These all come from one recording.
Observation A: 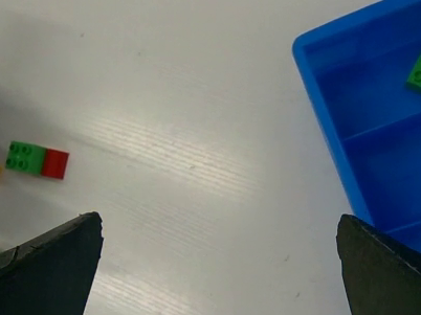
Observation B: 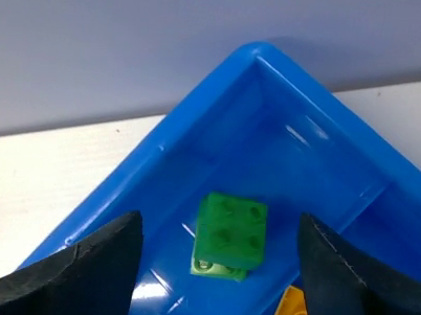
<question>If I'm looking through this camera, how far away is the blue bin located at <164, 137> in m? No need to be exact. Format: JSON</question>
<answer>{"answer_m": 0.19}</answer>
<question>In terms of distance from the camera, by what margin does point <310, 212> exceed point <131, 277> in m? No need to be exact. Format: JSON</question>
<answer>{"answer_m": 0.11}</answer>
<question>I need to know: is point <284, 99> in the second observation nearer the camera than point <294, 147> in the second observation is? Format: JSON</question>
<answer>{"answer": true}</answer>
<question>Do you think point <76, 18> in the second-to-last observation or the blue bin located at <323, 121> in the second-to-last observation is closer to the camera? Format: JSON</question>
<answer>{"answer": "blue bin located at <323, 121> in the second-to-last observation"}</answer>
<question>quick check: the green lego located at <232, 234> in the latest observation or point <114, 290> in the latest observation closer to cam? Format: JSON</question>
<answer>{"answer": "point <114, 290> in the latest observation"}</answer>
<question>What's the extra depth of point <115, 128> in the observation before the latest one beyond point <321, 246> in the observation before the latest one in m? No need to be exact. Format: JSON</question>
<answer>{"answer_m": 0.08}</answer>
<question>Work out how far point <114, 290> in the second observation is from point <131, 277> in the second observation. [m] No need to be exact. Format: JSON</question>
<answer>{"answer_m": 0.02}</answer>
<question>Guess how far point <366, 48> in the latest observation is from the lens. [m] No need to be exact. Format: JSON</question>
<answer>{"answer_m": 0.22}</answer>
